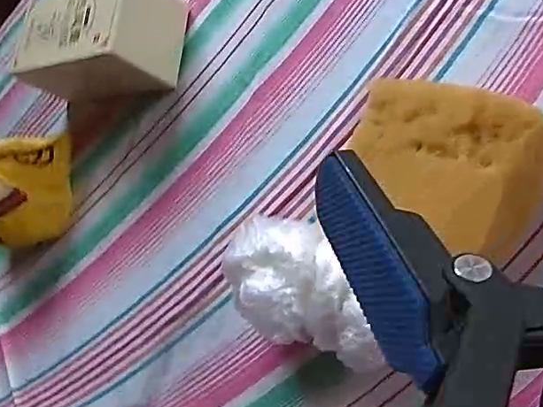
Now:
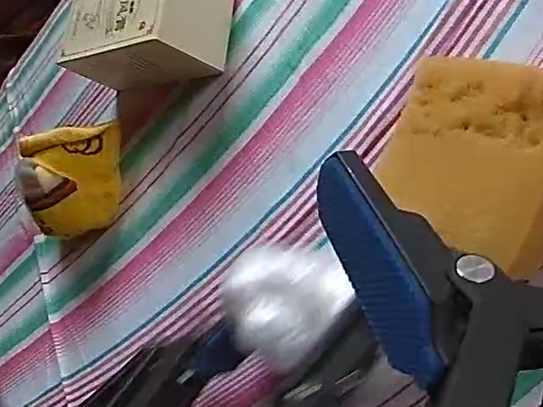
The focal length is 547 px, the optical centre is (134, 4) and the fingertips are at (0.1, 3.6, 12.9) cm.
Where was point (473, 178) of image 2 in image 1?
[425, 197]
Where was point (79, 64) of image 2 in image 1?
[31, 75]
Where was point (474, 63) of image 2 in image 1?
[426, 84]
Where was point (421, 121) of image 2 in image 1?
[373, 141]
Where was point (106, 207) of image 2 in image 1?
[56, 218]
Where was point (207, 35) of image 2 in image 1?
[160, 50]
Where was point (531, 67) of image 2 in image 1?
[482, 90]
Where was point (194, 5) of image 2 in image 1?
[149, 20]
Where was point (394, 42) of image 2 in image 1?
[348, 61]
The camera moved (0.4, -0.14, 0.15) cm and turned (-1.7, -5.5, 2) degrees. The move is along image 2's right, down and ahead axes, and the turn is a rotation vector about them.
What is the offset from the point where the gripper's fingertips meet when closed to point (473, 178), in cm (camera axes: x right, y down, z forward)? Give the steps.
Same point in image 1: (425, 197)
Lens distortion: too large to triangulate
Estimated depth ≈ 13.1 cm
Right of the camera ≈ 9.9 cm
Down from the camera ≈ 5.1 cm
From the fingertips = (right, down, depth) − fingertips = (9.9, 5.1, 13.1) − (0.1, 3.6, 12.9) = (9.8, 1.5, 0.2) cm
If I closed now, would that point be between the fingertips? no
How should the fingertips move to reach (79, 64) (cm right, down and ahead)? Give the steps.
Same point in image 1: (31, 75)
Lens distortion: small
Corrected for the turn = (31, 75) rotated by (1.7, 5.5, -2) degrees = (87, 60)
Disparity in x = 87 − 79 = 8 px, too small to triangulate
Estimated depth ≈ 33.2 cm
Right of the camera = (x − centre x) × depth / focal length = (79 − 134) × 33.2 / 547 = -3.3 cm
Down from the camera = (y − centre y) × depth / focal length = (64 − 4) × 33.2 / 547 = 3.6 cm
From the fingertips = (right, down, depth) − fingertips = (-3.3, 3.6, 33.2) − (0.1, 3.6, 12.9) = (-3.4, 0.0, 20.3) cm
If I closed now, would that point be between the fingertips? no
